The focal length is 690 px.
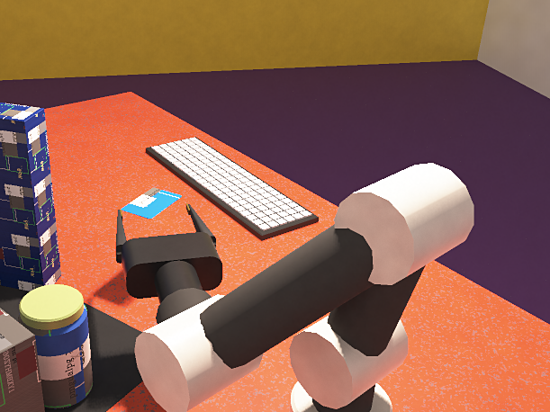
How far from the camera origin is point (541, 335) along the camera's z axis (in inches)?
40.58

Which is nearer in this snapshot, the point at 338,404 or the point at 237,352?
the point at 237,352

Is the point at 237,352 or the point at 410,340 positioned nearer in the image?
the point at 237,352

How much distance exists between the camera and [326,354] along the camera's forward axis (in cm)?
74.8

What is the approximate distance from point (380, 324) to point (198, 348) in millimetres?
189

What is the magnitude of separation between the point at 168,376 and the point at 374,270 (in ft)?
0.758

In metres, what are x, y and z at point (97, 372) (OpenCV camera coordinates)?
(-0.232, 0.218, 0.891)

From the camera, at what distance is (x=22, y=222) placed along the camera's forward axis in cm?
97.7

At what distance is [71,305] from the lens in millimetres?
792

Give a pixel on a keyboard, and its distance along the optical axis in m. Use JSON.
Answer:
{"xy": [232, 188], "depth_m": 1.347}

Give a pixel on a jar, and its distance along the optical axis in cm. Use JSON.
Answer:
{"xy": [59, 343], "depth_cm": 78.0}

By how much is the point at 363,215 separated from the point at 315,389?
0.239m

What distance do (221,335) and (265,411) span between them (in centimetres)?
21.2

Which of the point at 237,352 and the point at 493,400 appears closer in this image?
the point at 237,352

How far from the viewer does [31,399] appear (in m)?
0.749

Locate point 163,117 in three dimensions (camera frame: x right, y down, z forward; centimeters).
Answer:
(-27.7, -22.0, 170.2)

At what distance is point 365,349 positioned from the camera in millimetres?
743

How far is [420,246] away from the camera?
0.626m

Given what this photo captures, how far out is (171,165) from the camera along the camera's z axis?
4.694 ft
